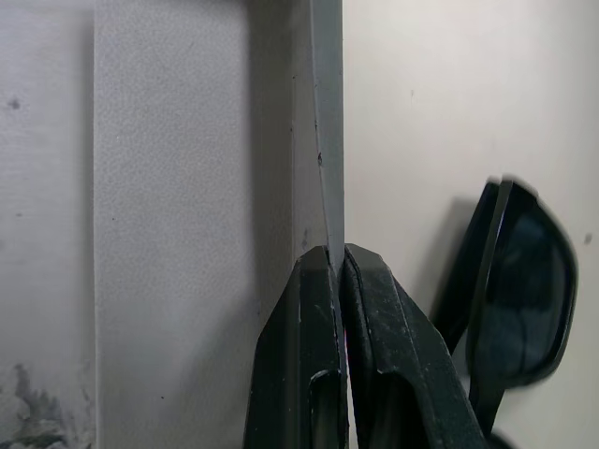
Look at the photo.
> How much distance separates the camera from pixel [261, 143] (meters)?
Roughly 0.115 meters.
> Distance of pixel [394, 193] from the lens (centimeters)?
Roughly 13.7 centimeters.
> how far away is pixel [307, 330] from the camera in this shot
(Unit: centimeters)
Roughly 6.5 centimeters.
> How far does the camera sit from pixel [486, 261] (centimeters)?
Roughly 12.2 centimeters.
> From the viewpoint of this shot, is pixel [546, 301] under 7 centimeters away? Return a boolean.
False
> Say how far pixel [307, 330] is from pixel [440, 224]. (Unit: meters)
Roughly 0.092 meters.
